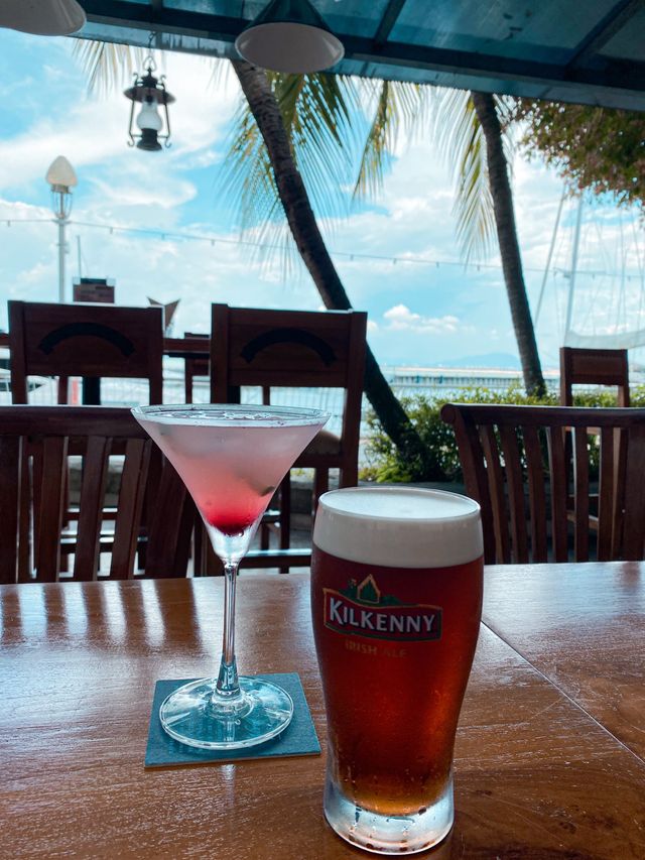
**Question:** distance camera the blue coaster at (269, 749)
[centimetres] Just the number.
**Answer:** 47.4

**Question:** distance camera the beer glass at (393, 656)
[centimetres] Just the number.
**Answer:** 44.5

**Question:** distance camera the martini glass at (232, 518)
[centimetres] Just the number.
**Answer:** 50.6

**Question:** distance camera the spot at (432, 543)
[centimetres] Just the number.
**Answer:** 44.3

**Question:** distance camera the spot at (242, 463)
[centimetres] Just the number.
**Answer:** 49.4

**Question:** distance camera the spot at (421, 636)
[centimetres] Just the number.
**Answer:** 44.4

